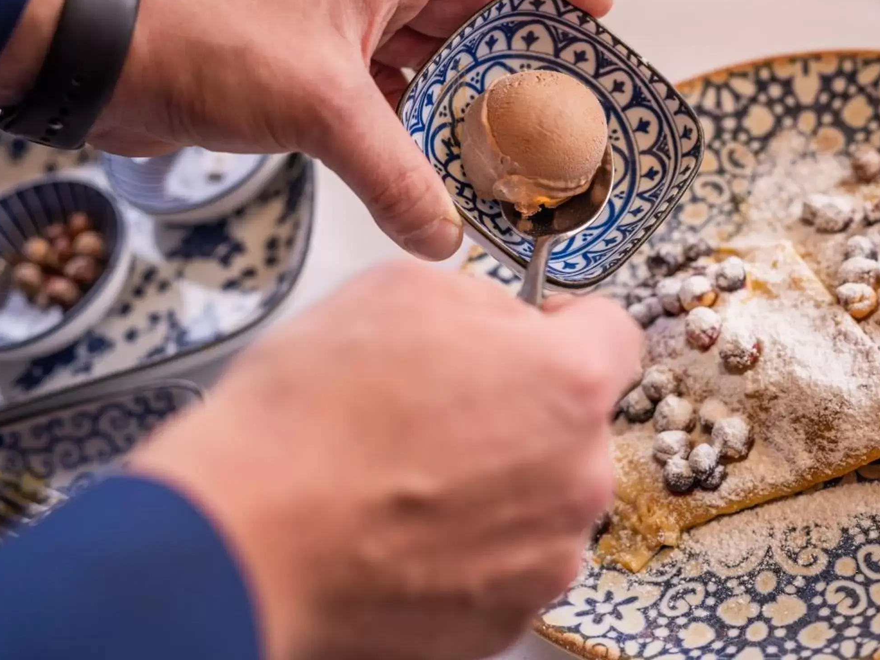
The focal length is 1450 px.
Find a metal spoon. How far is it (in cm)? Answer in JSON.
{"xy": [557, 227], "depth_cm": 48.1}
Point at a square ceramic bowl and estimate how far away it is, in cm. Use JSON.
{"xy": [622, 94], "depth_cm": 50.4}
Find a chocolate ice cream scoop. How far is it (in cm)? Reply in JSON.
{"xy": [533, 140], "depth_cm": 46.4}
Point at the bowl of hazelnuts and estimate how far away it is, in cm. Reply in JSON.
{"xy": [31, 270], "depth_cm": 58.1}
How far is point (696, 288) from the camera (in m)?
0.486
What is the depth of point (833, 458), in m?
0.441
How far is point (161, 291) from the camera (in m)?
0.583
